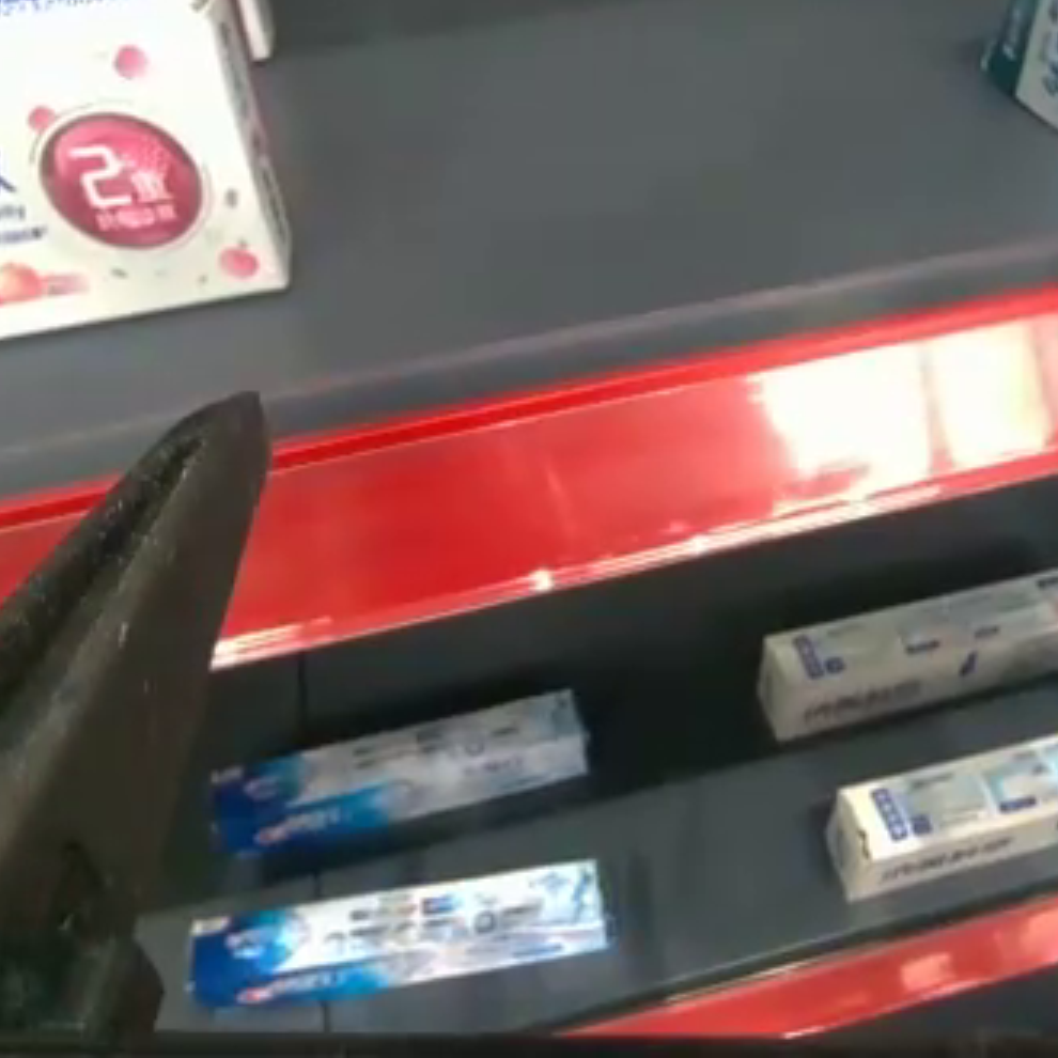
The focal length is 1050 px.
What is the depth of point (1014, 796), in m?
0.536
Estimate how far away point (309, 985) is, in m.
0.529
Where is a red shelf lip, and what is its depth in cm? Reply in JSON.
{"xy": [469, 508], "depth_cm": 20.4}
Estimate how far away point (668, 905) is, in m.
0.561
